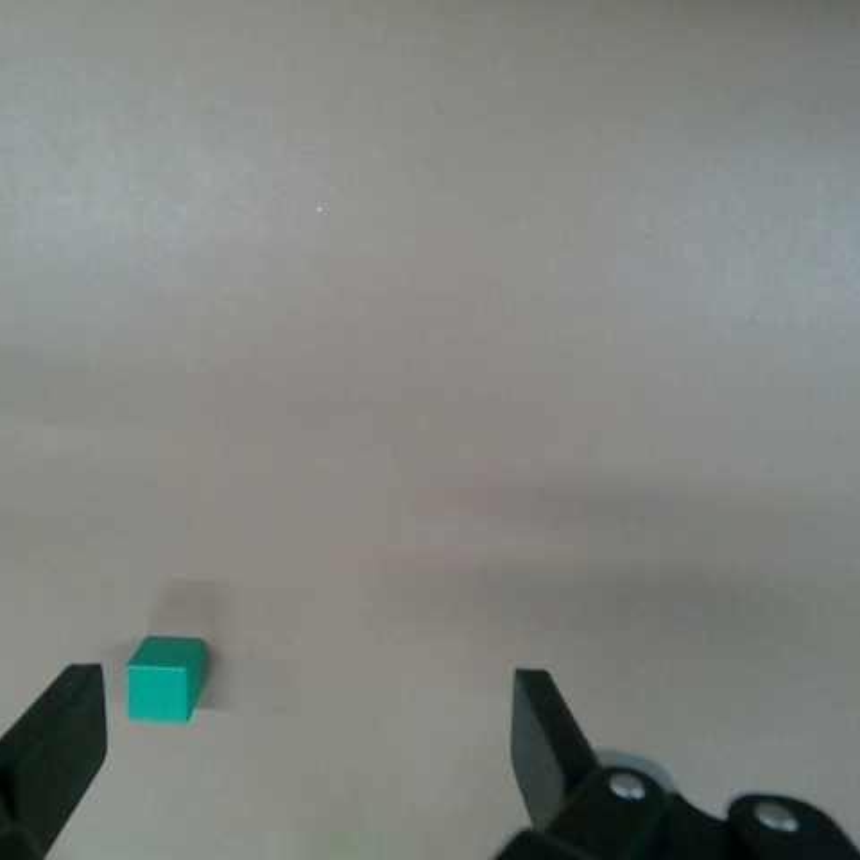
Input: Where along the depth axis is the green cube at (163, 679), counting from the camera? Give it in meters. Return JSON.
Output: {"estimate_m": 0.547}
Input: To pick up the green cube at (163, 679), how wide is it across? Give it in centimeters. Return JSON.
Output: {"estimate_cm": 6.5}
